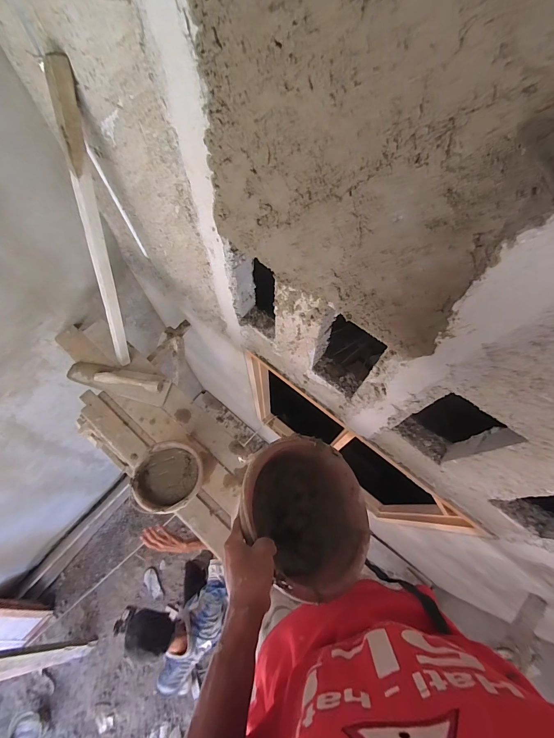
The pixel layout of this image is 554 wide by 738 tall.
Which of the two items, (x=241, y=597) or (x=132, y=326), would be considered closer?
(x=241, y=597)

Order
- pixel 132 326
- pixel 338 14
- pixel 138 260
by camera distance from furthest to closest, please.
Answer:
pixel 132 326, pixel 138 260, pixel 338 14

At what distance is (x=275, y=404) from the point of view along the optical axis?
2.617 metres

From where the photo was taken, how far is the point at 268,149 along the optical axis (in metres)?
0.541

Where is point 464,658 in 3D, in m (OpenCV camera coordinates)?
(0.165, 0.254, 0.287)

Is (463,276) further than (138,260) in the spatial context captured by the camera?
No

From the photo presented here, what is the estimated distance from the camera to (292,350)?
3.697ft

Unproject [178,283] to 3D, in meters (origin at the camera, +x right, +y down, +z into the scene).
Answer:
(-0.440, -0.380, 1.458)

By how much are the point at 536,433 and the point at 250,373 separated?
1.269 meters

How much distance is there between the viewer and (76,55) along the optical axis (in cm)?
74.0

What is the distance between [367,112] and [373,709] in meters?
0.579

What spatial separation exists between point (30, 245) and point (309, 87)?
1459 mm

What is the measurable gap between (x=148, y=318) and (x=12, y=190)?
103.8cm

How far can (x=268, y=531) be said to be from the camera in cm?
58.3

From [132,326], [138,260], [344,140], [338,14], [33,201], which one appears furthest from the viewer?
[132,326]

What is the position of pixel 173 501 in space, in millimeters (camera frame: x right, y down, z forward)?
(-382, 490, 1210)

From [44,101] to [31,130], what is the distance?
154mm

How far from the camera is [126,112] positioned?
76.5 centimetres

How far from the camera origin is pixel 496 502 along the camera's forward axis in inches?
39.00

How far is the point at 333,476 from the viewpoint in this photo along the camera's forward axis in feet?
2.055

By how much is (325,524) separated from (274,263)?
22.43 inches

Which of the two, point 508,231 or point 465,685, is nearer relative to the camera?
point 465,685

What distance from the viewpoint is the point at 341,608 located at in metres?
0.482
